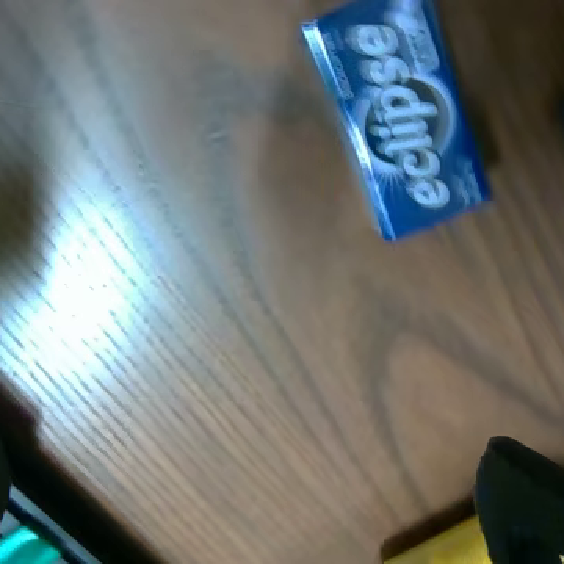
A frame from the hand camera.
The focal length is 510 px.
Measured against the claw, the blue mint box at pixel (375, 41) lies right.
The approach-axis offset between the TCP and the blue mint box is 3.8 in.
